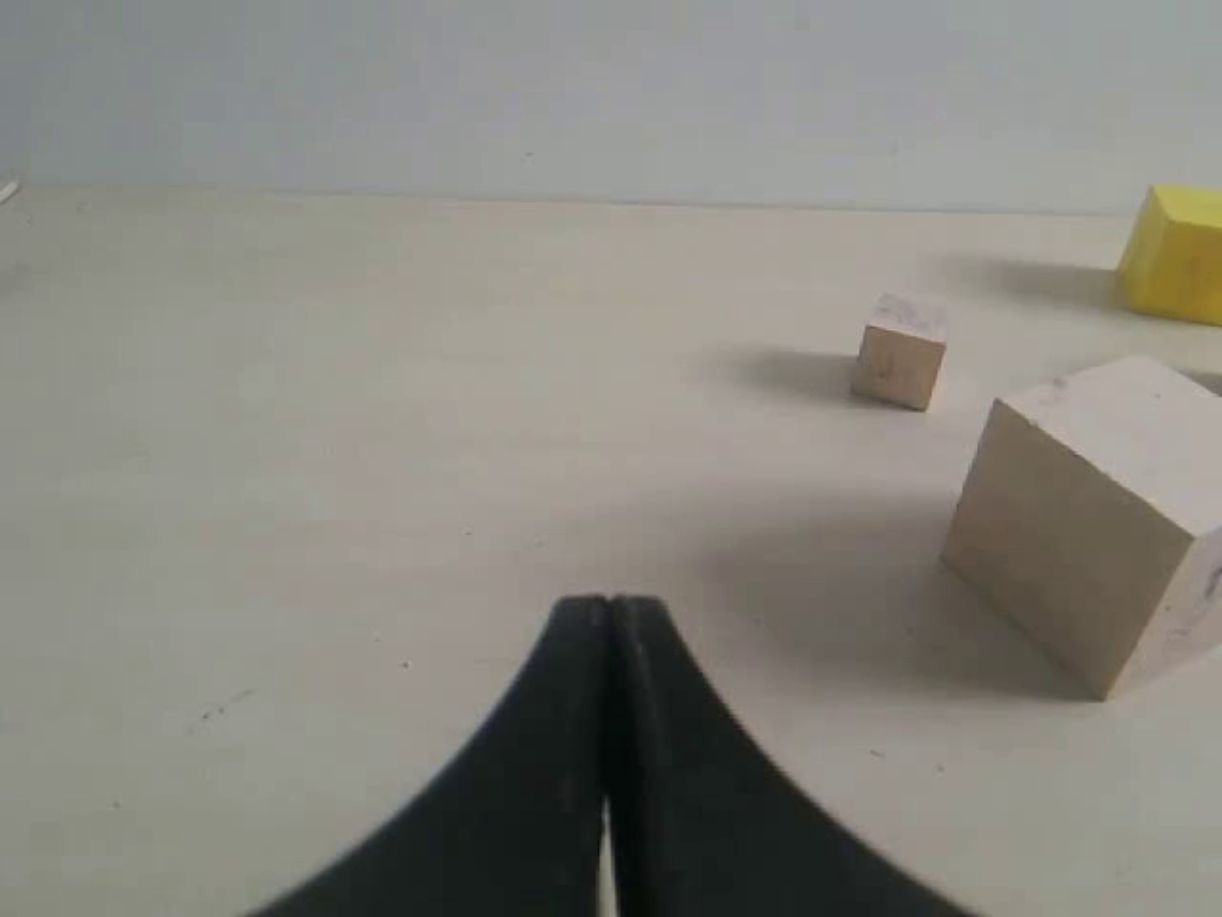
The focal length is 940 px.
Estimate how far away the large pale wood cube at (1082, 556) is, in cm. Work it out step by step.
Actual span ≈ 11.3 cm
Endpoints: (1082, 371), (1082, 682)
Apparent span = 682 - 371 = 311 px
Distance = focal length * actual span / apparent span = 940 * 11.3 / 311 = 34.2 cm
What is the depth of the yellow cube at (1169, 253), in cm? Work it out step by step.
Actual span ≈ 8.2 cm
Endpoints: (1169, 184), (1169, 318)
Apparent span = 318 - 184 = 134 px
Distance = focal length * actual span / apparent span = 940 * 8.2 / 134 = 57.5 cm
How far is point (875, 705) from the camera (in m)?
0.326
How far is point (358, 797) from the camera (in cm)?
28.9
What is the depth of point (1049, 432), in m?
0.324
